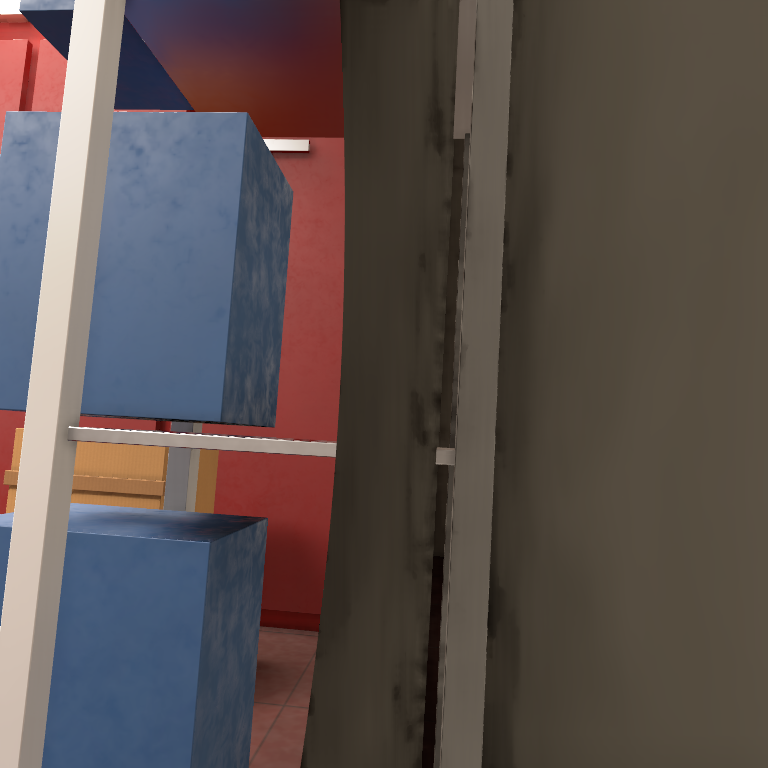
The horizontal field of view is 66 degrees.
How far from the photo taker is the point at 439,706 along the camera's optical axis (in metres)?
1.155

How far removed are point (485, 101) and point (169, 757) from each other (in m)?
1.035

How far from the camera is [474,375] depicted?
0.767 metres

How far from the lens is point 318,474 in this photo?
2334 millimetres

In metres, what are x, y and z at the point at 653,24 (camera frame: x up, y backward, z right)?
(0.219, -0.356, 0.164)

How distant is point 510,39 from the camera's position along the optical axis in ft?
2.654

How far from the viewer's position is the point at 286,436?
7.750ft

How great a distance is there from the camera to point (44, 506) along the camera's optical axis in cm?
80.4

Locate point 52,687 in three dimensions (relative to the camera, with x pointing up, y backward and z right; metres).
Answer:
(-0.455, -0.878, -0.497)

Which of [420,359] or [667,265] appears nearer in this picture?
[420,359]

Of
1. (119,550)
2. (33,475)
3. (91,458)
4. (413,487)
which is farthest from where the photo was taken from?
(91,458)

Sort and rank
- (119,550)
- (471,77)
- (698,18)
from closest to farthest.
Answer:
(698,18) → (119,550) → (471,77)

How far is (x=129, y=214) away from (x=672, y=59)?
84.9 cm

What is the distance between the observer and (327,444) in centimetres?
80.1

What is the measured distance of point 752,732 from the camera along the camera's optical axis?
0.210m

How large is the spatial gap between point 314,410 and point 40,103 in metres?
1.871

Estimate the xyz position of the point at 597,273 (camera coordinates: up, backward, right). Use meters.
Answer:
(0.087, -0.460, 0.168)

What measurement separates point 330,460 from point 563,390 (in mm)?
1836

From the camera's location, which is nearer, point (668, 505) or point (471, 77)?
point (668, 505)

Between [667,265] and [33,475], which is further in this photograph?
[33,475]

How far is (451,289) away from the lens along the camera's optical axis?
4.203 meters

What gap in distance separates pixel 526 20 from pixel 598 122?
2.356 ft

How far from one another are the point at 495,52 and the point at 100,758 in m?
1.160
